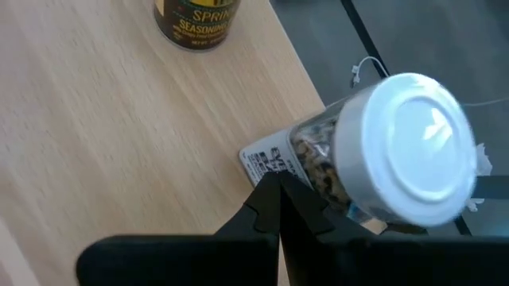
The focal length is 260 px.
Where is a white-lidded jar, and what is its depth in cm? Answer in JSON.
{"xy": [380, 152], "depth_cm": 6.7}
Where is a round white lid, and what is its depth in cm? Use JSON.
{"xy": [416, 150], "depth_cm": 7.0}
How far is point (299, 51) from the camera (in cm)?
121.9
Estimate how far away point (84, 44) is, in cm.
14.2
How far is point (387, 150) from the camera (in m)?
0.067
